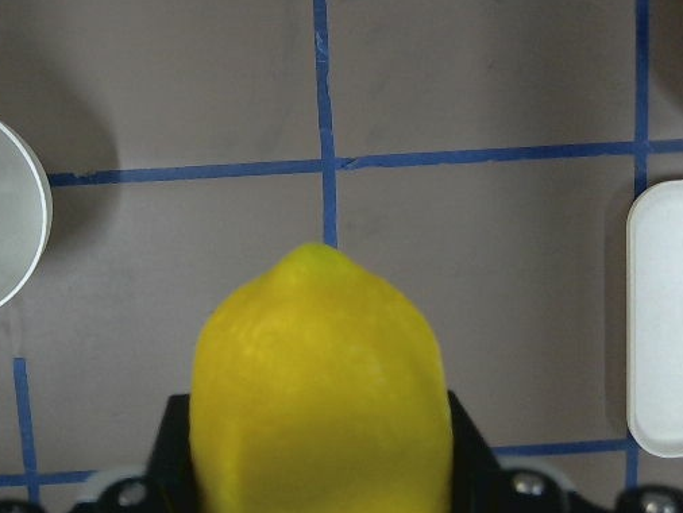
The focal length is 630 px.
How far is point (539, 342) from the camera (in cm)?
49.2
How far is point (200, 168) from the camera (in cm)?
47.3
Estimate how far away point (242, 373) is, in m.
0.128
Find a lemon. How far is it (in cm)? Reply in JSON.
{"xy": [319, 408], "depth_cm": 12.2}
